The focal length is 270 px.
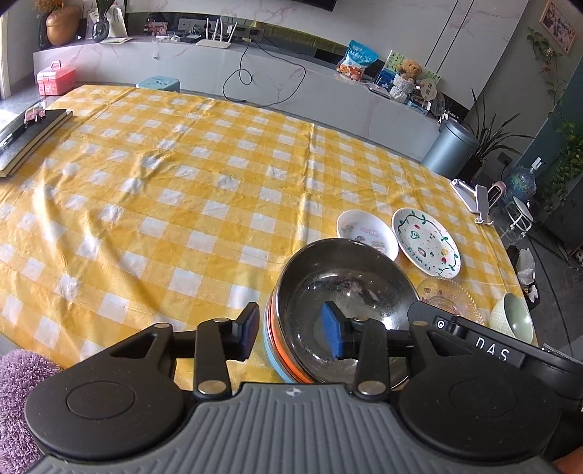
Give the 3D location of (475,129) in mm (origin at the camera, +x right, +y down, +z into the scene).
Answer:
(1389, -863, 1587)

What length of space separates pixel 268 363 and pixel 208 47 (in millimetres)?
1611

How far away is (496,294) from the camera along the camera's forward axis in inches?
15.78

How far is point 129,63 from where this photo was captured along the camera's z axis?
119.7 cm

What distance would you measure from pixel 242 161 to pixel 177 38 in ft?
5.007

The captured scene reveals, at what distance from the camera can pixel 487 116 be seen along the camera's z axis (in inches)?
59.00

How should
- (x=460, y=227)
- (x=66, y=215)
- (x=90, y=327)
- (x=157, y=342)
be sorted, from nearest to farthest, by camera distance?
(x=157, y=342), (x=90, y=327), (x=66, y=215), (x=460, y=227)

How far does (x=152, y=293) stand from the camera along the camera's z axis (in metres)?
0.242

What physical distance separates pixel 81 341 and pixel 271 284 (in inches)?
8.26

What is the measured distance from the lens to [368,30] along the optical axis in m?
1.239

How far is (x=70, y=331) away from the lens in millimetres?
185

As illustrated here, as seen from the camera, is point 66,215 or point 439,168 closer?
point 66,215

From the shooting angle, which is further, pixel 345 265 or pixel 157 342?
pixel 345 265

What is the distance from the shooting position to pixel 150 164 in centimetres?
35.2

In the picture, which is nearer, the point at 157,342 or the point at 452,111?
the point at 157,342

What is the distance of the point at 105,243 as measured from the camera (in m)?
0.254

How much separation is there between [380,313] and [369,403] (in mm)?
158

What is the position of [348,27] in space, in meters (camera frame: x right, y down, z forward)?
(0.344, -1.311, 1.246)

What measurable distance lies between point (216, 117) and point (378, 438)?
0.552 metres

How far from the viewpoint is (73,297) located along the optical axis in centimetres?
20.6

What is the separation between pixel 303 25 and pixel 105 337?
1.788m

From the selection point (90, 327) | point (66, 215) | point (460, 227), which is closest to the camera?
point (90, 327)

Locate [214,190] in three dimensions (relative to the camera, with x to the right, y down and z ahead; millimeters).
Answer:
(-106, -72, 355)
